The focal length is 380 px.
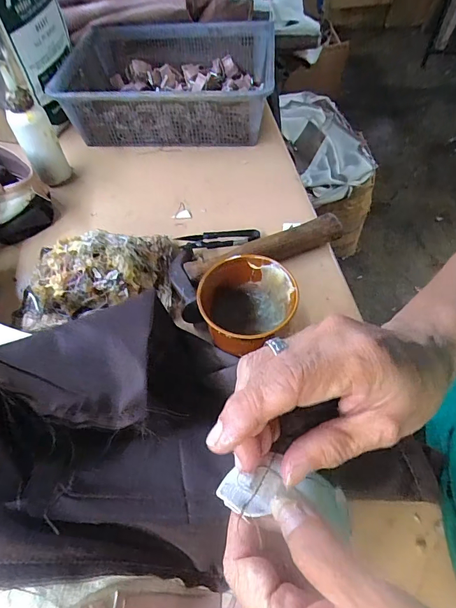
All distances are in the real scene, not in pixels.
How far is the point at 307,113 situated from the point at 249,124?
2.660 feet

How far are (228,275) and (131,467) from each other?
187 mm

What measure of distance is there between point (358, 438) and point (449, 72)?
2776 mm

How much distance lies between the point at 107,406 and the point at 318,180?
3.260 feet

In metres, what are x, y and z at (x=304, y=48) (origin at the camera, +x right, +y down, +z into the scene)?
(0.325, -1.081, 1.626)

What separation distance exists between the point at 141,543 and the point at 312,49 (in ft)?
6.260

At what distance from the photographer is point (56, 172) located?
1.720ft

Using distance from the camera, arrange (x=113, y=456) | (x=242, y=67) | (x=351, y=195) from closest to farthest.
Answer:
(x=113, y=456)
(x=242, y=67)
(x=351, y=195)

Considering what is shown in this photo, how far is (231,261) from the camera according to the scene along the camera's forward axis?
36.0 cm

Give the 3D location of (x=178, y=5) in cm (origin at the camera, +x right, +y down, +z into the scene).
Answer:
(-7.6, -46.1, 59.3)

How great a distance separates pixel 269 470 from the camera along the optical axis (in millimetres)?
180

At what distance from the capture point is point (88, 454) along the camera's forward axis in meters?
0.252

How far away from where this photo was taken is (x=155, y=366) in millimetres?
337

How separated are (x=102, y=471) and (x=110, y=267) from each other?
195mm

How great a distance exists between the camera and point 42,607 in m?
0.190

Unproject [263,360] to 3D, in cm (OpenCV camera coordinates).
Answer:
(1.7, 2.7, 18.1)

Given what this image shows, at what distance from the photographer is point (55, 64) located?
0.571 meters

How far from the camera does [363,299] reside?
1.310m

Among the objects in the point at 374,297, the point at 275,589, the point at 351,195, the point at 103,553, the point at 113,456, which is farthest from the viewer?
the point at 374,297

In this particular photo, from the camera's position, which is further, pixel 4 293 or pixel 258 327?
pixel 4 293

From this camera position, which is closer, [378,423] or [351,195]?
[378,423]

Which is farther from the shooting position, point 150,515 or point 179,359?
point 179,359

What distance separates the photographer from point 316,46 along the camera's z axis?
164.5cm
